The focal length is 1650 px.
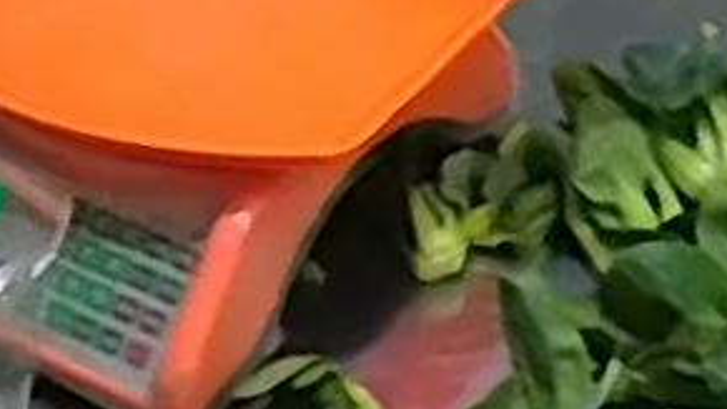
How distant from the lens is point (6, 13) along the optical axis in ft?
2.66

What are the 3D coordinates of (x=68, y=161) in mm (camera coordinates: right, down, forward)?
(-140, -20, 780)

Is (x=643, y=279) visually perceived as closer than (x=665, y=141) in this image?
Yes

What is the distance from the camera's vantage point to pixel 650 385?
0.69 meters

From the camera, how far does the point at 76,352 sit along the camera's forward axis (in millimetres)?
749

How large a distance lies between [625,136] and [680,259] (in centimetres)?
9.6

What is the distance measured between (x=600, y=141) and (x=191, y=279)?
0.21 m

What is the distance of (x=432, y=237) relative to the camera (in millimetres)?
819

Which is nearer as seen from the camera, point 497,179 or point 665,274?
point 665,274

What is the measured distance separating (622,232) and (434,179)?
104 millimetres

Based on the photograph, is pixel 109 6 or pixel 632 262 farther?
pixel 109 6

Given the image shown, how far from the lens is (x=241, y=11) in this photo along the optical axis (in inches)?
31.60

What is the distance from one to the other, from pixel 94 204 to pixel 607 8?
392mm

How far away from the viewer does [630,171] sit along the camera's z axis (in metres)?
0.80

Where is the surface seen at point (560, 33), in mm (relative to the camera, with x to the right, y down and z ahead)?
(119, -104, 1006)

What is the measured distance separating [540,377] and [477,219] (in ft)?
0.47

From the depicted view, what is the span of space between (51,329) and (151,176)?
0.278ft

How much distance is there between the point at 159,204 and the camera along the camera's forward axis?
0.76 m

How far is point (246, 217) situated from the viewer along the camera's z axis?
742mm

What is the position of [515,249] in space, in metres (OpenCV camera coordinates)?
(0.077, 0.023, 0.838)

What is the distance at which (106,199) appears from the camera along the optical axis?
770 mm
